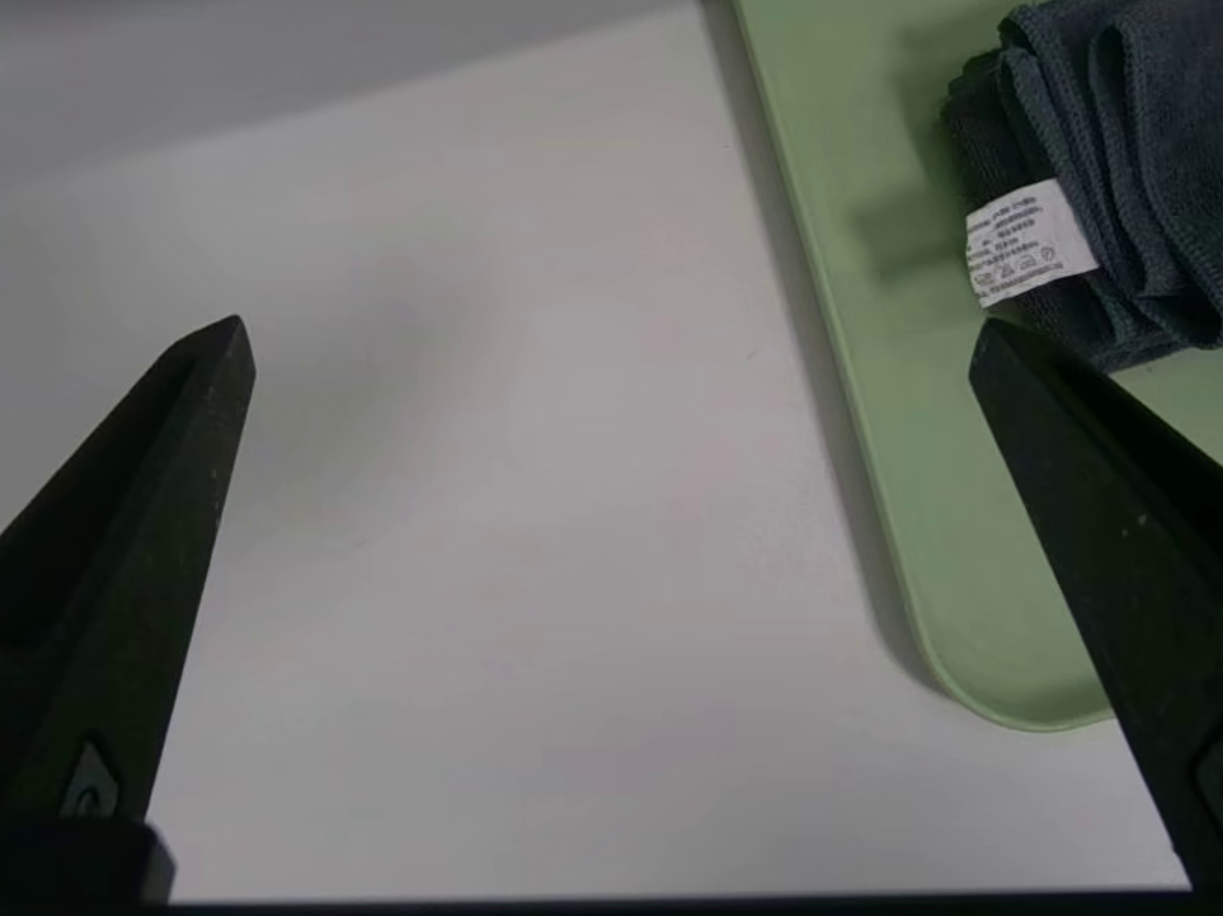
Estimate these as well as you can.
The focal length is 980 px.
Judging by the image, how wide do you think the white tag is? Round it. Roughly 0.03 metres
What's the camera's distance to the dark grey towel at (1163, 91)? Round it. Roughly 0.24 metres
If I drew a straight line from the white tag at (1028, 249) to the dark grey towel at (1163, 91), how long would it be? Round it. Roughly 0.05 metres
